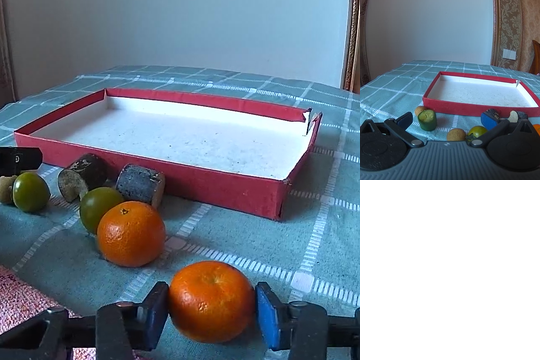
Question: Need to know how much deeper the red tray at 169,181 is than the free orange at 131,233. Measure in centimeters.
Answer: It's 7.6 cm deeper.

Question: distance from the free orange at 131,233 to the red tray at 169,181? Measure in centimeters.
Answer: That's roughly 8.4 cm.

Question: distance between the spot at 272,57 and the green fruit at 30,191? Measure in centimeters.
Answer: ~84.4 cm

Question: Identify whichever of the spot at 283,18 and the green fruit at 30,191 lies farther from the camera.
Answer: Looks like the spot at 283,18.

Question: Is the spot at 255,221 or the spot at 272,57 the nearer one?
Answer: The spot at 255,221 is nearer.

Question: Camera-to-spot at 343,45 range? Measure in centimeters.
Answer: About 78.3 cm.

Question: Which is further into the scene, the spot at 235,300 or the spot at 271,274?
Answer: It would be the spot at 271,274.

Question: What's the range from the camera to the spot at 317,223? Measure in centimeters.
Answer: 22.9 cm, roughly.

